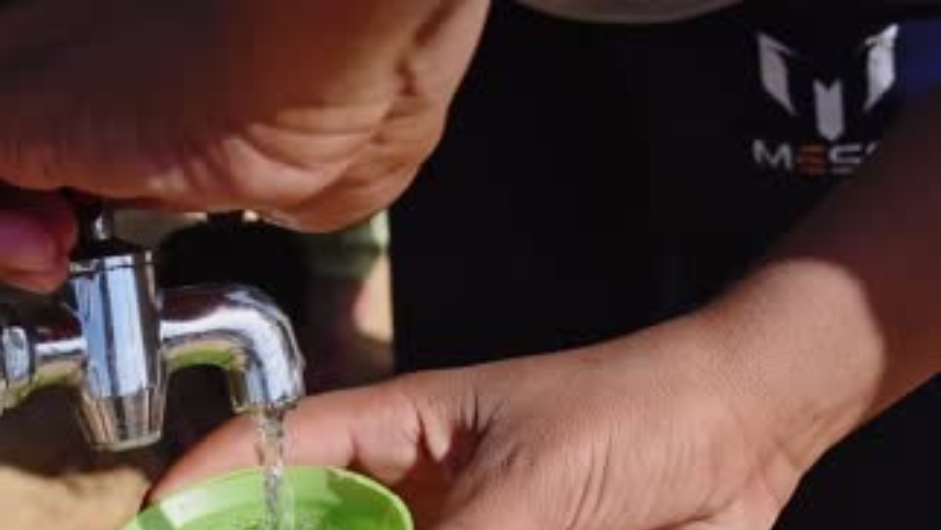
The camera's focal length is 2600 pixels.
Going straight from the chrome water tap at (158, 339) to point (933, 350) covers 25.3 cm.
The real-world distance between point (356, 528) and point (790, 71) is approximately 23.2 cm.
Between the chrome water tap at (158, 339) and point (790, 71), the one closer to the camera is the chrome water tap at (158, 339).
Point (356, 528) is at a depth of 72.0 cm.
